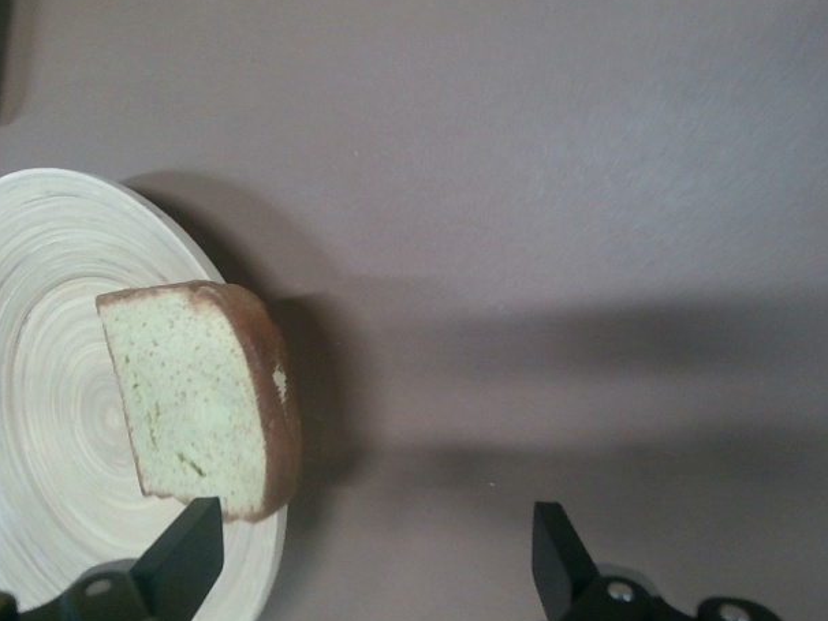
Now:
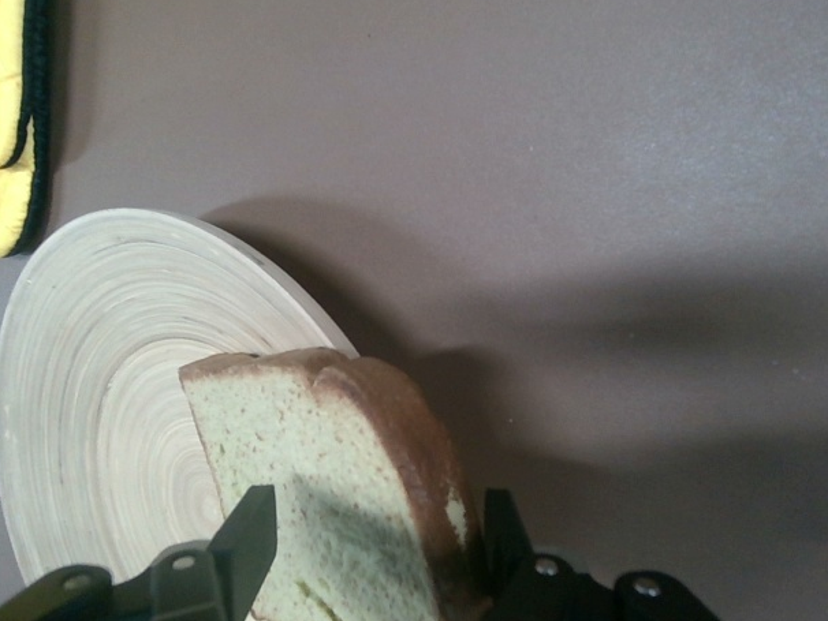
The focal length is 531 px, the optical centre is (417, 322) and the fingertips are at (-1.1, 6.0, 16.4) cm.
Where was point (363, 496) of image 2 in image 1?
[222, 371]
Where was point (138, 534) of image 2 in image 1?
[47, 444]
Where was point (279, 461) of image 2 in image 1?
[168, 359]
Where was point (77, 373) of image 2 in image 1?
out of view
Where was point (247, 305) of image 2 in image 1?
[151, 249]
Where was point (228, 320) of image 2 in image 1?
[136, 261]
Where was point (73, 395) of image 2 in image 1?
out of view
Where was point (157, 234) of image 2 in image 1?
[81, 190]
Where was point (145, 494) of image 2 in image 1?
[55, 410]
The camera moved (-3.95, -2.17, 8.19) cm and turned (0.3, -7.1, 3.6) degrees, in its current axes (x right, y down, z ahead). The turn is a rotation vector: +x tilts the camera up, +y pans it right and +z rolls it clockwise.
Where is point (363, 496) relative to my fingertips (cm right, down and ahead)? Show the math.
Same point in image 1: (222, 371)
Lens distortion: small
With the camera's turn undone = (222, 371) rotated by (-0.3, 7.1, -3.6) degrees = (297, 382)
Parallax in y = 382 - 496 = -114 px
Pixels from centre = 382 - 322 = 60 px
Depth = (focal length × move down - pixels from centre × move ahead) / parallax = (531 × (-2.17) - 60 × 8.19) / (-114) = (-1152.27 - 491.4) / (-114) = -1643.67 / (-114) = 14.4 cm
Right of the camera = (x - centre x) × depth / focal length = (363 - 417) × 14.4 / 531 = -1.5 cm
Down from the camera = (y - centre y) × depth / focal length = (496 - 322) × 14.4 / 531 = 4.7 cm
Offset = (right, down, depth) - fingertips = (-1.5, 4.7, 14.4) - (-1.1, 6.0, 16.4) = (-0.4, -1.3, -2.0) cm
If I closed now, would that point be between the fingertips? maybe
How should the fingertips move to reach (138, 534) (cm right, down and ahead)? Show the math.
Same point in image 1: (47, 444)
Lens distortion: small
With the camera's turn undone = (47, 444) rotated by (-0.3, 7.1, -3.6) degrees = (145, 457)
Parallax in y = 457 - 534 = -77 px
Pixels from centre = 457 - 322 = 135 px
Depth = (focal length × move down - pixels from centre × move ahead) / parallax = (531 × (-2.17) - 135 × 8.19) / (-77) = (-1152.27 - 1105.65) / (-77) = -2257.92 / (-77) = 29.3 cm
Right of the camera ≈ -15.5 cm
Down from the camera ≈ 11.9 cm
Offset = (right, down, depth) - fingertips = (-15.5, 11.9, 29.3) - (-1.1, 6.0, 16.4) = (-14.4, 5.9, 12.9) cm
If I closed now, would that point be between the fingertips? no
